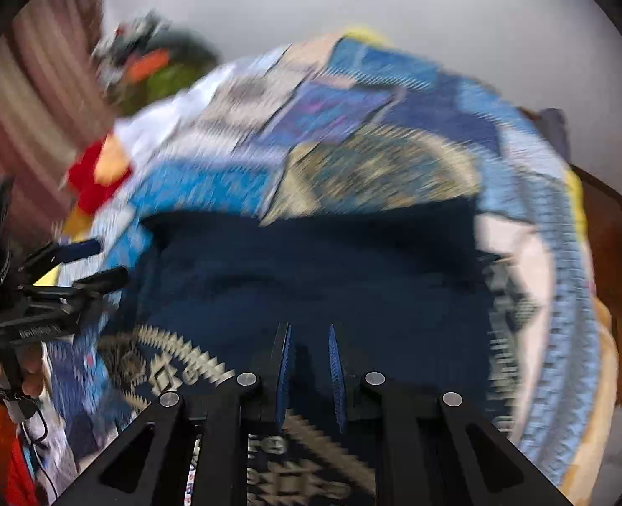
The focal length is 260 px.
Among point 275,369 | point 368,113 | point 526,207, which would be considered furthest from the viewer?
point 368,113

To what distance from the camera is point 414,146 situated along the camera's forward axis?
0.268 meters

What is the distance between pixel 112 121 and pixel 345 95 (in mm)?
1633

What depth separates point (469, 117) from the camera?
13.52 inches

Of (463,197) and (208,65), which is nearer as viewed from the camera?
(463,197)

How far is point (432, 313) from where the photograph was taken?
15.9 cm

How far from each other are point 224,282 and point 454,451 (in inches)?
8.17

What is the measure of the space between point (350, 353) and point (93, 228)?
1.490 feet

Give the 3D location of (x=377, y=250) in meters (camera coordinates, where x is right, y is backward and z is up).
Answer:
(0.053, -0.201, 0.002)

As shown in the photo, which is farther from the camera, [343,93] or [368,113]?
[343,93]

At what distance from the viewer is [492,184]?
0.236 m

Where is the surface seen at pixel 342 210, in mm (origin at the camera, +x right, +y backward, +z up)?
(32, -260, 43)

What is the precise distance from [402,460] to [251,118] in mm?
529

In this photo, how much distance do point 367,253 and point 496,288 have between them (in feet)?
0.385

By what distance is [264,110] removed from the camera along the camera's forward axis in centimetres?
45.5

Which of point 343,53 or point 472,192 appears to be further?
point 343,53

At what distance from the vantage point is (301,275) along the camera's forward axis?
0.203m

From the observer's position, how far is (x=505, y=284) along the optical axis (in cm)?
17.4

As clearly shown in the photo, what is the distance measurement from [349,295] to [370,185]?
0.439 ft

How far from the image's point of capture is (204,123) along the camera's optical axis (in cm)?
46.8

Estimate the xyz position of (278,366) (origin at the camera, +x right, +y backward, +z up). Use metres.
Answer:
(-0.012, -0.084, -0.040)

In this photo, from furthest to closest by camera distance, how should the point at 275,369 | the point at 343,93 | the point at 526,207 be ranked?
the point at 343,93, the point at 526,207, the point at 275,369

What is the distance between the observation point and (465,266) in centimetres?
18.5
